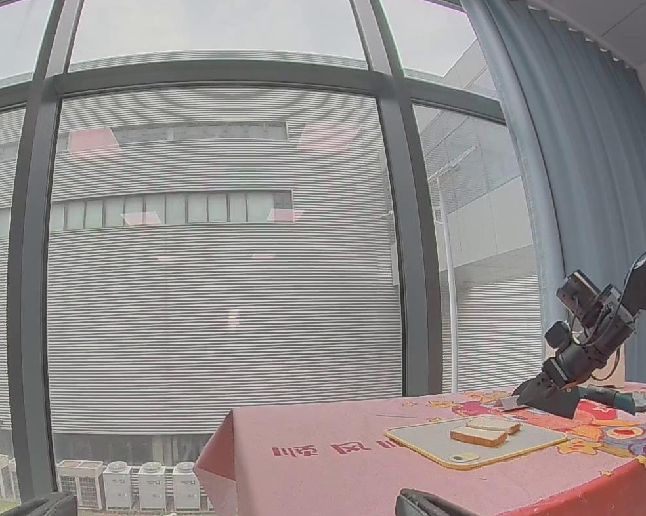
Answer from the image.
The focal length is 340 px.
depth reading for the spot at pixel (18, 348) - 2.6ft
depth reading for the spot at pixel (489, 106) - 5.8ft
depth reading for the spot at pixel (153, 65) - 4.2ft
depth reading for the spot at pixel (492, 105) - 5.8ft
